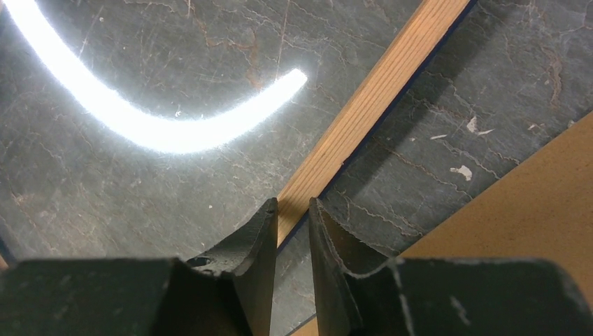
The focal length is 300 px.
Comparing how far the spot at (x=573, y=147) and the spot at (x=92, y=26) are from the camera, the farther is the spot at (x=92, y=26).
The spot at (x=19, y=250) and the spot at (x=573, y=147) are 16 inches apart.
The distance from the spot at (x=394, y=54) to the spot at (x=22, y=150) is 13 inches.
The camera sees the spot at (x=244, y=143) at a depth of 8 inches.
